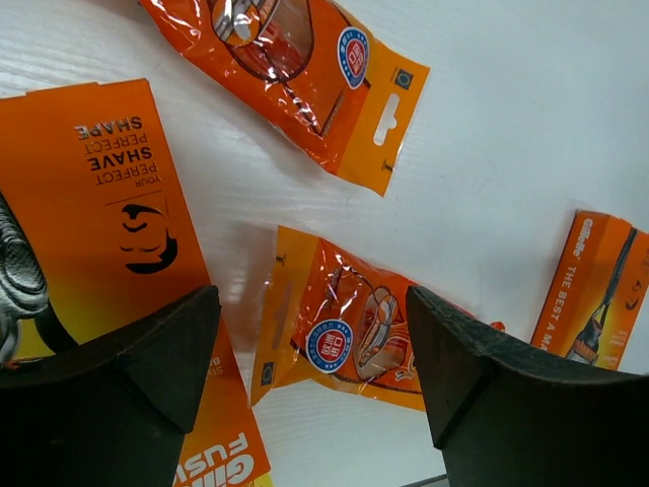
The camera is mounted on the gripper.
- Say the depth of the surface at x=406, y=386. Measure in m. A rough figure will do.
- 0.24 m.
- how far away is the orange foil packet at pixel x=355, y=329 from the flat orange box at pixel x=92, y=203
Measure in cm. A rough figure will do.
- 13 cm.
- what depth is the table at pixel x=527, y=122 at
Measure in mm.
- 256 mm.
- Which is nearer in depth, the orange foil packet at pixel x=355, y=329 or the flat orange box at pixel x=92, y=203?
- The flat orange box.
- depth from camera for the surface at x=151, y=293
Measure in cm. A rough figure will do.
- 14 cm.
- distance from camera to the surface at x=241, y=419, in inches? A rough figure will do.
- 7 in.
